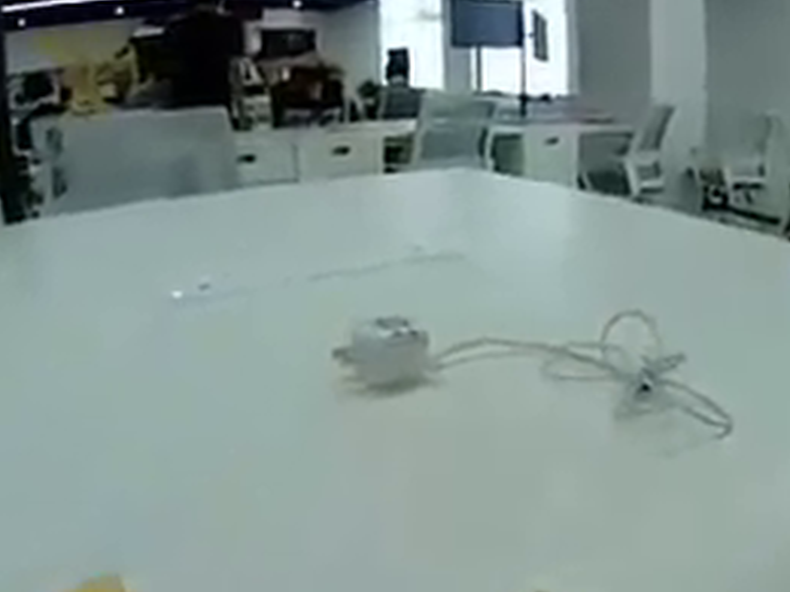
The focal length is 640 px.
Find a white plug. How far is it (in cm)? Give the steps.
Location: (390, 353)
Endpoints: (335, 352), (429, 352)
Size in the image = 429 - 335 = 94 px
Physical size ~ 5.5 cm
Distance from the camera = focal length * physical size / size in the image = 640 * 5.5 / 94 = 37.4 cm
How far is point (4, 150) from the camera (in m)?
1.013
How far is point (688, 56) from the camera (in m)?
3.594
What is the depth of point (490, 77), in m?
5.066
